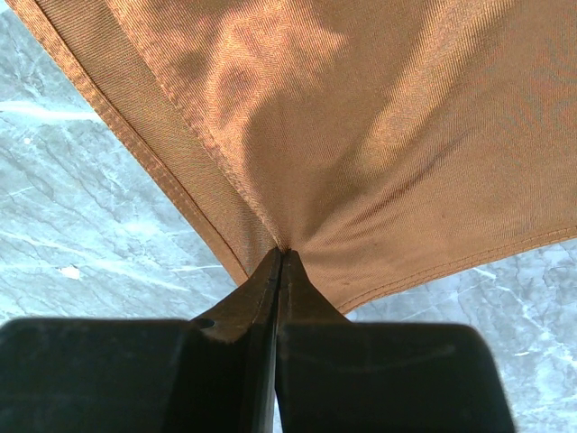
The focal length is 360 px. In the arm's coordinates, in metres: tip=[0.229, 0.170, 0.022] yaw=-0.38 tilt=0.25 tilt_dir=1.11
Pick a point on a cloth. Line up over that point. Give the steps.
Cloth: pixel (389, 140)
Going straight down, the gripper lands at: (283, 240)
Offset right in the image ≈ 0.040 m
Offset up in the image ≈ 0.048 m
Image right, in the arm's axes = (cos(yaw), sin(yaw)) = (cos(-0.38), sin(-0.38)) = (0.929, -0.371)
Image up, in the arm's axes = (-sin(yaw), cos(yaw)) = (0.371, 0.929)
Move = offset right × image right + offset up × image up = 0.040 × (0.929, -0.371) + 0.048 × (0.371, 0.929) = (0.055, 0.030) m
Target = tip + move = (0.229, 0.170) + (0.055, 0.030) = (0.284, 0.200) m
Length of the move = √(0.055² + 0.030²) = 0.063 m
Lined up to begin with (within 0.02 m)? 0.063 ≥ 0.02, so no
